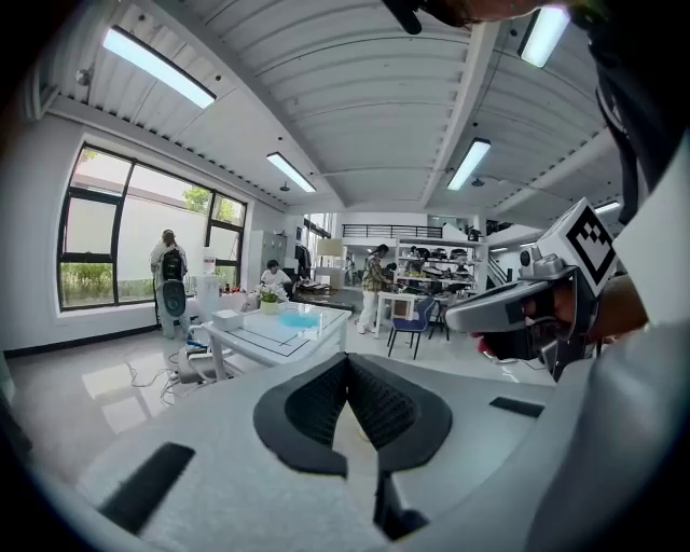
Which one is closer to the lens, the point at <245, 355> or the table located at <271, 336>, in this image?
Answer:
the point at <245, 355>
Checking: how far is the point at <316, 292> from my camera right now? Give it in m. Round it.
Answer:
about 5.02 meters
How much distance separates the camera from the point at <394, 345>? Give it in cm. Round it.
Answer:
about 231 centimeters
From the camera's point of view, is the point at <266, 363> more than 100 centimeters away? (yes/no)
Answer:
no
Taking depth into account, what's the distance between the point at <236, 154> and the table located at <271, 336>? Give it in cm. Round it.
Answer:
about 305 centimeters
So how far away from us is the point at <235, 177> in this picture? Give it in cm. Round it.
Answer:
about 271 centimeters
